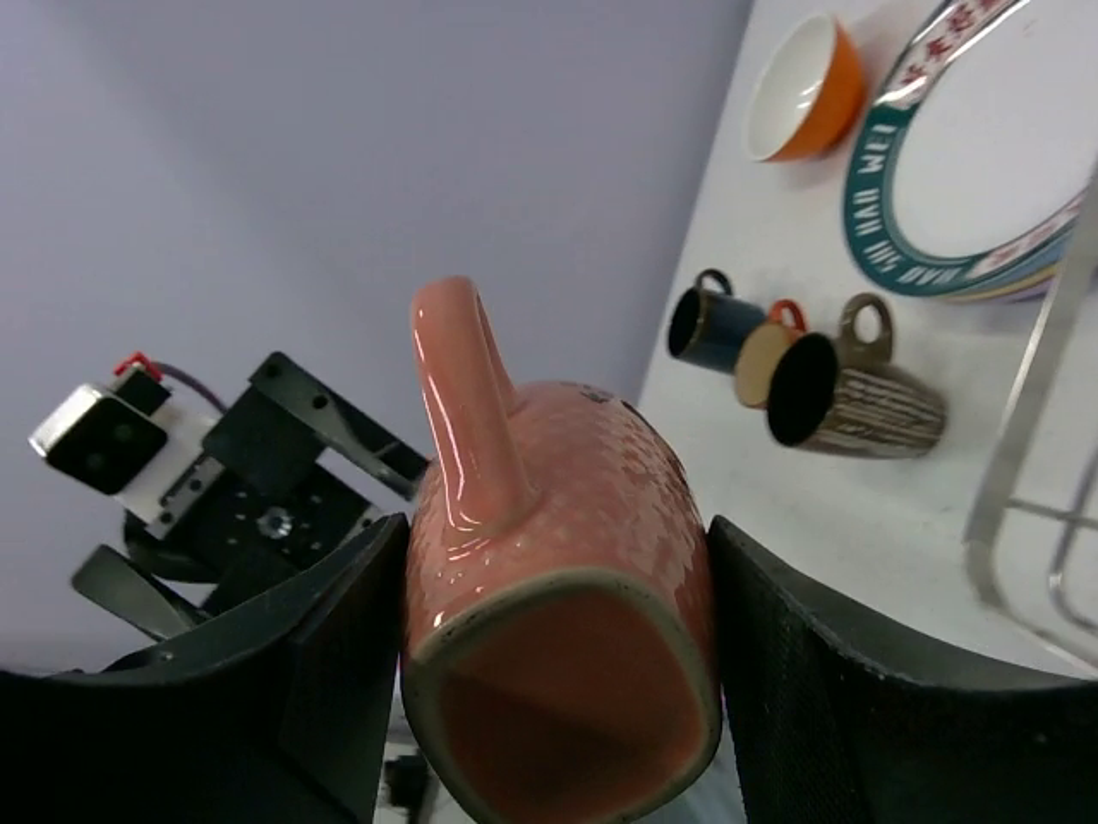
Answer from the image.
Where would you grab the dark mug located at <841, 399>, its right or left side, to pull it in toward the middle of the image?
Left.
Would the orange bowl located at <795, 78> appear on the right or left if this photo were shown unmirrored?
Right.
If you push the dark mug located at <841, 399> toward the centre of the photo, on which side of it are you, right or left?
Right.
